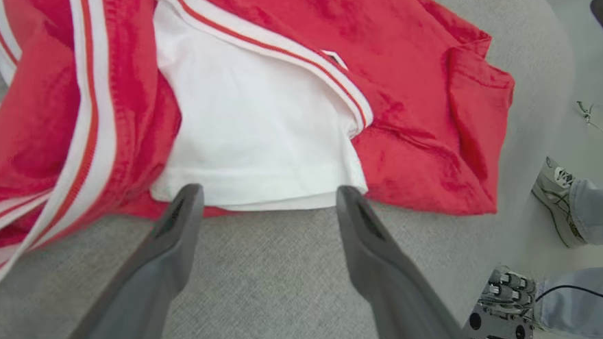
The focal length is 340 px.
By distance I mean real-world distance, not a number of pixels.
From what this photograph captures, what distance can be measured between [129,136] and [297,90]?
0.333 feet

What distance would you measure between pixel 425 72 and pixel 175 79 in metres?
0.206

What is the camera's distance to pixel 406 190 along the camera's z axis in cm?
23.5

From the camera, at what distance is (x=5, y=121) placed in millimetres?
104

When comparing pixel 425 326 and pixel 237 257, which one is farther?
pixel 237 257

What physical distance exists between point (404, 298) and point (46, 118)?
5.09 inches

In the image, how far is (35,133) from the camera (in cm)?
10.9

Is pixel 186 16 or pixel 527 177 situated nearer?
pixel 186 16

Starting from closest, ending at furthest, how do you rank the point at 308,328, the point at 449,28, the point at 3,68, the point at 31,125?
the point at 31,125 < the point at 3,68 < the point at 308,328 < the point at 449,28

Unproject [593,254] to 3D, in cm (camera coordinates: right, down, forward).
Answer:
(92.3, 27.1, 113.7)

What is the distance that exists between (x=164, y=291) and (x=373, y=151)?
0.176m

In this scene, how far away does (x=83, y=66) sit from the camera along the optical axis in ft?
0.410

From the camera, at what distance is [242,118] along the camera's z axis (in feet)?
0.565

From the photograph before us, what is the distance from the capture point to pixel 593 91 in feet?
5.081

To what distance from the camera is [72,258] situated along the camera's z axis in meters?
0.142

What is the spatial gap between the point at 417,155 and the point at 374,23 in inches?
4.06

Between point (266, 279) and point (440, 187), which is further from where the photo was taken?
point (440, 187)

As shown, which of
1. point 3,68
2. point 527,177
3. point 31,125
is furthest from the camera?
point 527,177

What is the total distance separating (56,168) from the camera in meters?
0.116

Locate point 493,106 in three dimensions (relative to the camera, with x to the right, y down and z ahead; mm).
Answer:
(158, -53, 299)

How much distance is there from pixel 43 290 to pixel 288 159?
132 millimetres

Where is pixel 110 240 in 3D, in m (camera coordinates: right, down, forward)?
(-0.092, 0.035, 0.151)

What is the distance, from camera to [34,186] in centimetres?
11.0
